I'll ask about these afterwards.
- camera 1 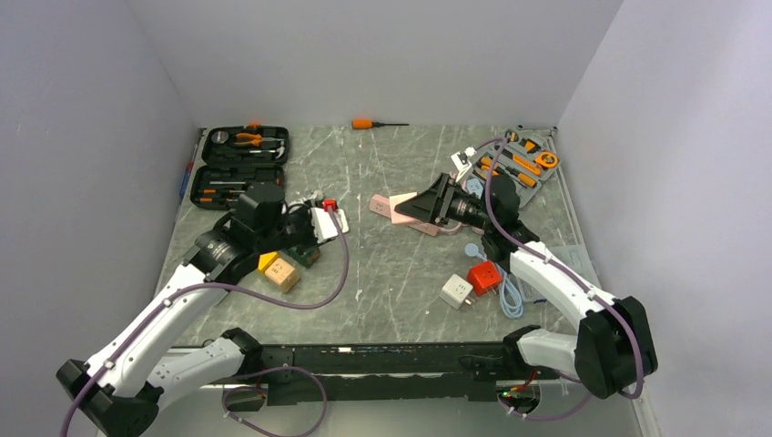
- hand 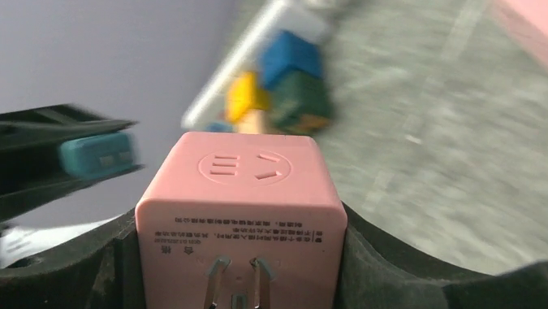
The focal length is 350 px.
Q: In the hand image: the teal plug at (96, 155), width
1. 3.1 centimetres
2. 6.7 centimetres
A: 1
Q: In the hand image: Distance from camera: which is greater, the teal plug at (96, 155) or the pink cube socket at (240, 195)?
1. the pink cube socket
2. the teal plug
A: 2
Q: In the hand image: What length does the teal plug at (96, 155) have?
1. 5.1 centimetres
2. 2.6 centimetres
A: 1
